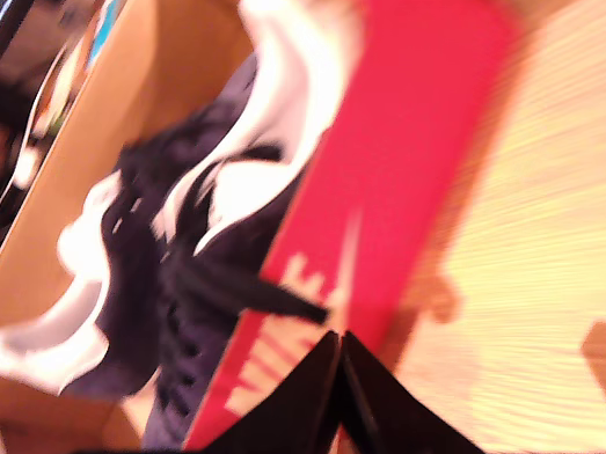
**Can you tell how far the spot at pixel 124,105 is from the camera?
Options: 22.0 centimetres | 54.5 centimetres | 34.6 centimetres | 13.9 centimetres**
34.6 centimetres

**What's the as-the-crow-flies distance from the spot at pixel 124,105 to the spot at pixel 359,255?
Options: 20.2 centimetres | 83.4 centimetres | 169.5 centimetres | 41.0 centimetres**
20.2 centimetres

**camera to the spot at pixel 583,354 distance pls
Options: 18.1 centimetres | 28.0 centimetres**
18.1 centimetres

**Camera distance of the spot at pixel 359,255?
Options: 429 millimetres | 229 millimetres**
229 millimetres

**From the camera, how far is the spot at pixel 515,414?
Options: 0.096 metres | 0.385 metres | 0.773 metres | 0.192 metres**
0.192 metres

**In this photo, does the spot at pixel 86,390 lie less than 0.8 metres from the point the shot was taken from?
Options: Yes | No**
Yes

